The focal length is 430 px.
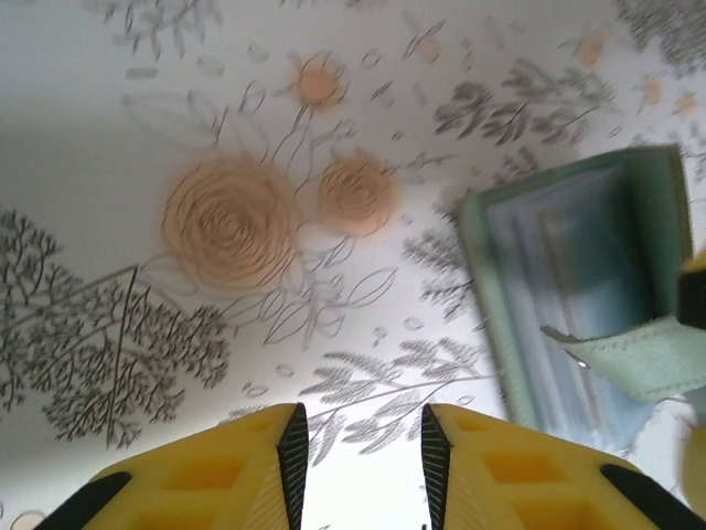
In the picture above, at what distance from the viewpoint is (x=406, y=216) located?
0.502 ft

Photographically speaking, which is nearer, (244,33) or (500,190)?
(244,33)

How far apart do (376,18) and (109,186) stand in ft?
0.346

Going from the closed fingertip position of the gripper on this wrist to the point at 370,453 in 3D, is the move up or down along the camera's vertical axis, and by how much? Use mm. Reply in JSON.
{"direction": "down", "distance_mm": 29}

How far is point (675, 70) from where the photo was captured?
8.86 inches

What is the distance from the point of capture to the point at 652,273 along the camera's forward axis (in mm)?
170

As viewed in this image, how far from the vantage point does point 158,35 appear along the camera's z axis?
121 millimetres

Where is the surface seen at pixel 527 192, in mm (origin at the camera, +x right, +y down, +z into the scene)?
(68, -29, 169)

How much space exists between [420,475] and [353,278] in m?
0.074

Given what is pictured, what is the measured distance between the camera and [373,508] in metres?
0.143

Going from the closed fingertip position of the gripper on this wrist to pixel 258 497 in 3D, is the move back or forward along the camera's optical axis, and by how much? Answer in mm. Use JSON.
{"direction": "back", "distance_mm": 37}

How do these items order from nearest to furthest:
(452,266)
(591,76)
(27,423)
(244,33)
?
(27,423) → (244,33) → (452,266) → (591,76)

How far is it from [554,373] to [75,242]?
0.179m

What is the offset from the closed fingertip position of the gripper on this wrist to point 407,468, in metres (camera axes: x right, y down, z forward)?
(0.016, 0.036, 0.056)

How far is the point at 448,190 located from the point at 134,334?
115 mm

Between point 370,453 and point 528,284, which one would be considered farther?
point 528,284

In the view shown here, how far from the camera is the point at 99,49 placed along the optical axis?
11.5cm

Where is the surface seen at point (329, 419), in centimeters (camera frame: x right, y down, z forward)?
(-0.9, 4.9, 13.8)

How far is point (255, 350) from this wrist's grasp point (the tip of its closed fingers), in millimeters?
49

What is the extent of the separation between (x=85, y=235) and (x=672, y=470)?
270 millimetres

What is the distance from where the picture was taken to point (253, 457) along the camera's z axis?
67 millimetres

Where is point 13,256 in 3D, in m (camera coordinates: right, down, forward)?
(-0.085, -0.002, 0.106)

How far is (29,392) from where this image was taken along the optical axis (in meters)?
0.106

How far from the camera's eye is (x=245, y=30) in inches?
5.18

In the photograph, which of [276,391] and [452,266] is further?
[452,266]

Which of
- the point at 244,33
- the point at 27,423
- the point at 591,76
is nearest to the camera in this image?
the point at 27,423

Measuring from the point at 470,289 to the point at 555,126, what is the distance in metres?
0.085
